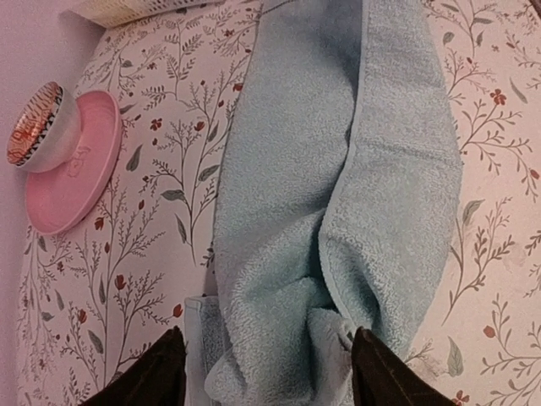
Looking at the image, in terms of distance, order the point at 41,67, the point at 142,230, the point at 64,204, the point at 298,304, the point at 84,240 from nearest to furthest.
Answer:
the point at 298,304 < the point at 142,230 < the point at 84,240 < the point at 64,204 < the point at 41,67

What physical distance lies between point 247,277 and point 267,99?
0.17m

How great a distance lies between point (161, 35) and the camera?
0.36m

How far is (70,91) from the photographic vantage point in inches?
15.81

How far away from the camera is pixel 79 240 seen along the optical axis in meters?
0.28

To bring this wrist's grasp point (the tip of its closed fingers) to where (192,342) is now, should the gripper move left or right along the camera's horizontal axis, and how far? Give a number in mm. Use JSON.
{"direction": "left", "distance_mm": 62}

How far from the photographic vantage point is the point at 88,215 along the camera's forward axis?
290 mm

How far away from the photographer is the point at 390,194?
0.17m

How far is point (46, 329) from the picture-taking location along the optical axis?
26.5 cm

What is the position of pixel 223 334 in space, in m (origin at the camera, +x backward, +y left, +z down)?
(-0.201, 0.034, 0.103)

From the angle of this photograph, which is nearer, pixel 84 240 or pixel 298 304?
pixel 298 304

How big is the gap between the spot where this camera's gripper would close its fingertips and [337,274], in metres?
0.07

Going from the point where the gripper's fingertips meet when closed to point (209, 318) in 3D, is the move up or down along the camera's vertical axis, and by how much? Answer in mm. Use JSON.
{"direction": "down", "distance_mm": 42}

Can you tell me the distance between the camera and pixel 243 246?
209 millimetres

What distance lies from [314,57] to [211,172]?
0.15 metres

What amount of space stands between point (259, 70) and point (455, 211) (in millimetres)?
222

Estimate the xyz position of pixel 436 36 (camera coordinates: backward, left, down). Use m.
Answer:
(-0.230, -0.174, -0.167)

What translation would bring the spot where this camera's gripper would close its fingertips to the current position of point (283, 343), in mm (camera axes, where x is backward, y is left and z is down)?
(-39, -8, 21)

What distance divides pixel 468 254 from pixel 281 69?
0.765ft

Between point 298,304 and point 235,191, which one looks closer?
point 298,304

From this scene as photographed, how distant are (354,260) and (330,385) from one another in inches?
2.65

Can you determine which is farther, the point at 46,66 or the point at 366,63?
the point at 46,66

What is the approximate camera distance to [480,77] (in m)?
0.20

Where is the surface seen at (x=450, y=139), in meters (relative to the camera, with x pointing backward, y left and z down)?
(-0.188, -0.141, -0.045)

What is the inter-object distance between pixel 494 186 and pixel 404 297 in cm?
12.5

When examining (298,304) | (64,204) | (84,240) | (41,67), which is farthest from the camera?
(41,67)

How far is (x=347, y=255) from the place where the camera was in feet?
0.49
